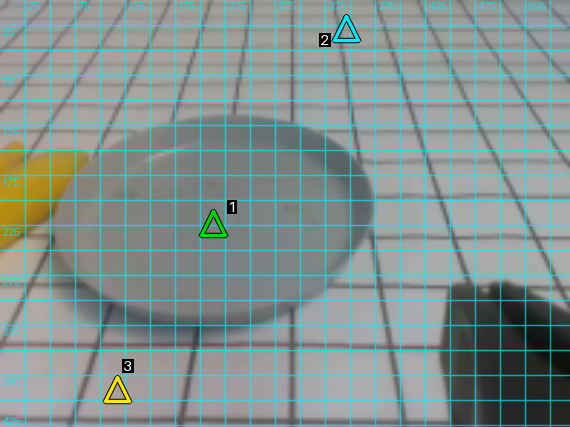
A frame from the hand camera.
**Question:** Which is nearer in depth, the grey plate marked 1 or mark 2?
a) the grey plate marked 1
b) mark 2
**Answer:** a) the grey plate marked 1

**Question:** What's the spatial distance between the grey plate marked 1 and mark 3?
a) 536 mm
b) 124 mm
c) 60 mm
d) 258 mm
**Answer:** b) 124 mm

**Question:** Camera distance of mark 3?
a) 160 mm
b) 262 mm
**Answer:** b) 262 mm

